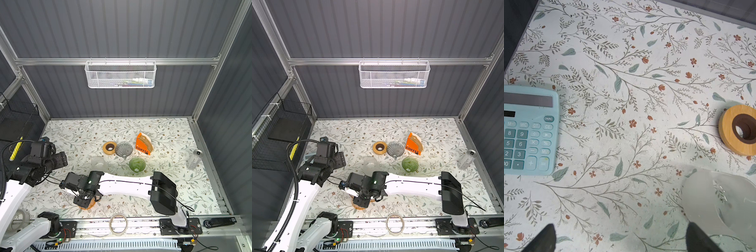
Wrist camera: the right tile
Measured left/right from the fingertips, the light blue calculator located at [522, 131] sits 17 centimetres left.
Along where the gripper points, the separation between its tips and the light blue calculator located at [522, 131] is 21 centimetres.
